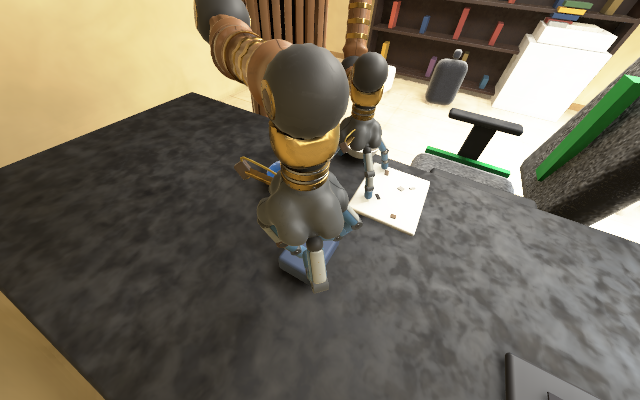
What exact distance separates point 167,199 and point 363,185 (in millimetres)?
557

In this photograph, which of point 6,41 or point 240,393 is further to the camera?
point 6,41

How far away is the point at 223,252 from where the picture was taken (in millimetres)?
534

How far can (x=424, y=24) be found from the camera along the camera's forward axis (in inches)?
120.76

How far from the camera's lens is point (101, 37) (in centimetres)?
163.7

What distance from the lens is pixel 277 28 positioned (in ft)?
2.970

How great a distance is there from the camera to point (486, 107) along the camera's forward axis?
3007 millimetres

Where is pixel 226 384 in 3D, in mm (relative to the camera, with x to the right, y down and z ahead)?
(-151, 297, 373)

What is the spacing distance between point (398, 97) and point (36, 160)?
10.752ft

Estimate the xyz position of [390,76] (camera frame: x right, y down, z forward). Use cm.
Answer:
(90.4, -158.4, 296.5)

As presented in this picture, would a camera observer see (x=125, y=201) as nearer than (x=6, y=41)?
Yes

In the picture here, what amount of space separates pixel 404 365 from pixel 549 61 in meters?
3.636

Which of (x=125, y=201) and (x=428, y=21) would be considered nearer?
(x=125, y=201)

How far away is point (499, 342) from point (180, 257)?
0.673 m

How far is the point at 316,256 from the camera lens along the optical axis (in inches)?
11.90

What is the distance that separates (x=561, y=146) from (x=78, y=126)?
9.304 feet

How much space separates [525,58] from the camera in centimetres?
259.0

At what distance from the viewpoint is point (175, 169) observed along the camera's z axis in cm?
72.2

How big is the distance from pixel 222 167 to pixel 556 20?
3739mm

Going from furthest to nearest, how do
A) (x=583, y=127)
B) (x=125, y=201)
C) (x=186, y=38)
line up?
(x=186, y=38) > (x=583, y=127) > (x=125, y=201)

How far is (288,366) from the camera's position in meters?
0.393

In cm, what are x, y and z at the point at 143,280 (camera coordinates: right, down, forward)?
(-36.6, 16.7, 47.9)

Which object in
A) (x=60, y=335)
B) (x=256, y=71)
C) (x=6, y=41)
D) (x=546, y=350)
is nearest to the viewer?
(x=256, y=71)
